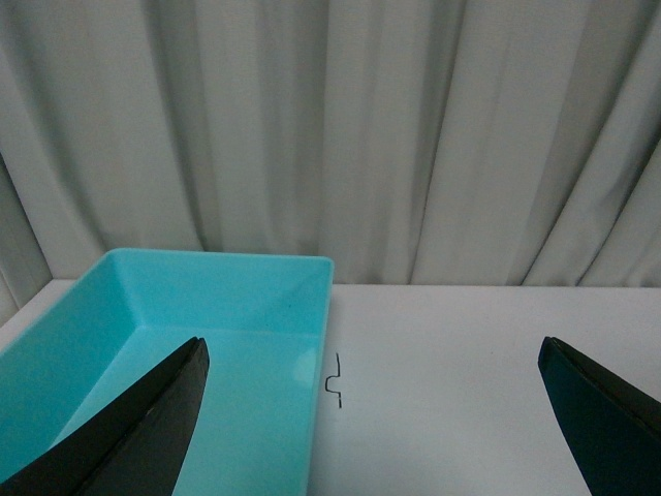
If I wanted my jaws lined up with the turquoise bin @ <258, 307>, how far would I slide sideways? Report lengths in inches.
3.5 inches to the left
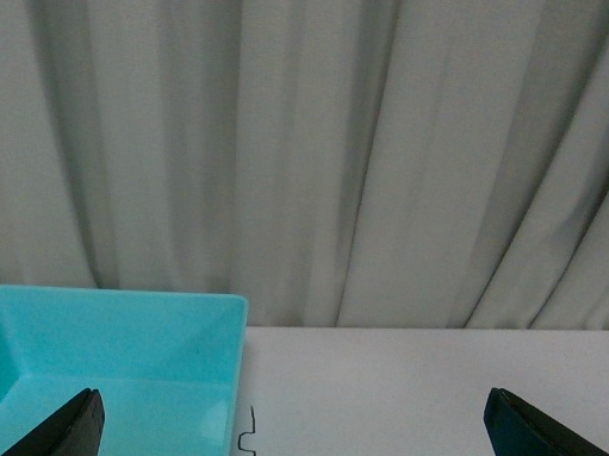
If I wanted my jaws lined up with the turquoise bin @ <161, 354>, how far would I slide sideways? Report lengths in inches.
3.5 inches to the left
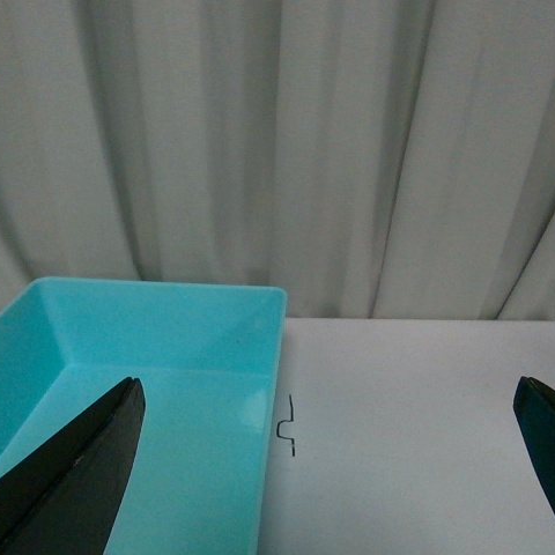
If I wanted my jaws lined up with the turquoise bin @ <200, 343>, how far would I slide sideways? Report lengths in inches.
3.5 inches to the left
